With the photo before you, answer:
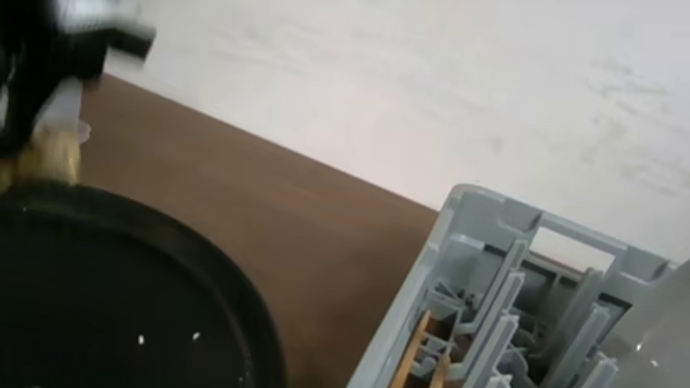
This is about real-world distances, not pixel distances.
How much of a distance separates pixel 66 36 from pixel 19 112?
6.1 cm

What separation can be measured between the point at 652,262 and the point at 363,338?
0.23 metres

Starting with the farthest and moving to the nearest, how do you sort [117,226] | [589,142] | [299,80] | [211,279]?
[299,80] → [589,142] → [117,226] → [211,279]

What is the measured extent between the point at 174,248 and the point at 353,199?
0.792ft

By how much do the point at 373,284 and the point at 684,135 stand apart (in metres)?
0.33

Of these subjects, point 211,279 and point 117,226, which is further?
point 117,226

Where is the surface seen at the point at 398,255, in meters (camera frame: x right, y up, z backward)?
(0.051, -0.059, -0.524)

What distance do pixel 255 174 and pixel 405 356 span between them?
0.30 meters

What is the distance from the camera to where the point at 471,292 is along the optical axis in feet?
1.50

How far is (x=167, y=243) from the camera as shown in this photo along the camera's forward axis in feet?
1.36

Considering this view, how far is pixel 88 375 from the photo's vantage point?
293mm

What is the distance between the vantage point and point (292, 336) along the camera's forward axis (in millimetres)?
379

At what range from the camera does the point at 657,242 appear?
1.875ft

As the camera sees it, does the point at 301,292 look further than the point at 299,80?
No

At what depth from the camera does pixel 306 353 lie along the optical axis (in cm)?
36.7

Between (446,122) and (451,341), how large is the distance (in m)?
0.29

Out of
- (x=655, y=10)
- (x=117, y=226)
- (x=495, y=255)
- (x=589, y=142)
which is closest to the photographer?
(x=117, y=226)

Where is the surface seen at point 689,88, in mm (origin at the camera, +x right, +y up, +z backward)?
(316, 96, -524)

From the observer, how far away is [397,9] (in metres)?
0.60

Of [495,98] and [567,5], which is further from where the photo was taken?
[495,98]

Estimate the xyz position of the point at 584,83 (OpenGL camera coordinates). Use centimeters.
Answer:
(23.4, 10.8, -55.4)

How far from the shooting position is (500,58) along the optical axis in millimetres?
574

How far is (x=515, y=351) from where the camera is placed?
1.277ft
